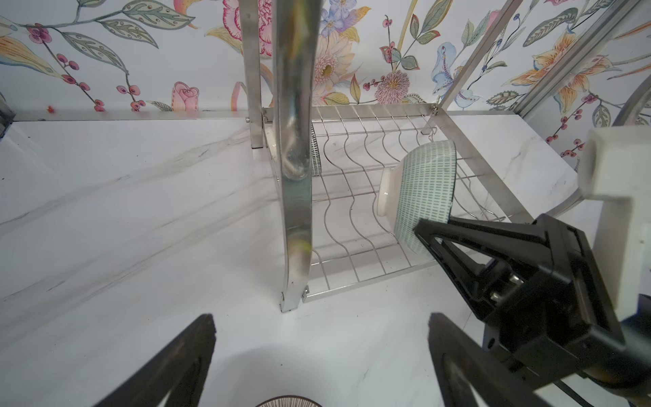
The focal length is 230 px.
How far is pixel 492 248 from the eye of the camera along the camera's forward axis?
0.512 ft

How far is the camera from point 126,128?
1.257 ft

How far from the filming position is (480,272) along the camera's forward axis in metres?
0.186

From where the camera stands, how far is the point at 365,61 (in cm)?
48.5

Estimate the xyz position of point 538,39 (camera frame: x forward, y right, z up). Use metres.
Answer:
(0.549, 0.522, 0.355)

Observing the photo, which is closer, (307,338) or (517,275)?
(517,275)

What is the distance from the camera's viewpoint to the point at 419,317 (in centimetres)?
30.5

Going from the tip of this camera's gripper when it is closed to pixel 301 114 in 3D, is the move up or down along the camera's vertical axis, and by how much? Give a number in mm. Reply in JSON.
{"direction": "up", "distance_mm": 92}

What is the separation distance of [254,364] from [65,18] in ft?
1.628

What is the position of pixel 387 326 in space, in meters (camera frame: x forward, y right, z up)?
(0.292, 0.083, -0.154)

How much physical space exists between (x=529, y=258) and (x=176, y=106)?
553 mm

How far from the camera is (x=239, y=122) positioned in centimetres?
44.1

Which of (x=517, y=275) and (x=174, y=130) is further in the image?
(x=174, y=130)

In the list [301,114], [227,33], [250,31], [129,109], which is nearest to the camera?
[301,114]

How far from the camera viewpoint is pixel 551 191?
0.502 metres

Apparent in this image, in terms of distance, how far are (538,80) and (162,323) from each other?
0.987m

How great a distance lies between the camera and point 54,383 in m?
0.212

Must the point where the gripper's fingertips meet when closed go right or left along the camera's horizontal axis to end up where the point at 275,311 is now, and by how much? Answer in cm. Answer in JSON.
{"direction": "left", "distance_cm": 5.7}

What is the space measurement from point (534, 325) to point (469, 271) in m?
0.051

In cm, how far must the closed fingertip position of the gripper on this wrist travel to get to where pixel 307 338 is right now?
20.4

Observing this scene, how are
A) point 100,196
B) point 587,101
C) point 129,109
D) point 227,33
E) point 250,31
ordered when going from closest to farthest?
point 250,31 < point 100,196 < point 227,33 < point 129,109 < point 587,101

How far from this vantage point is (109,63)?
0.369 meters

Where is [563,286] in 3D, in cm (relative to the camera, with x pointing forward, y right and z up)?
(13.4, 14.1, -4.9)

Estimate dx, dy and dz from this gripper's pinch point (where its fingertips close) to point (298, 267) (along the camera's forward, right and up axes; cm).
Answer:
(8.2, -1.8, 0.1)

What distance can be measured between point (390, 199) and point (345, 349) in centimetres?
17.6

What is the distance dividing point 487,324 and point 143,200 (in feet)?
1.353

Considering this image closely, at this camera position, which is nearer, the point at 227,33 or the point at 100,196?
the point at 100,196
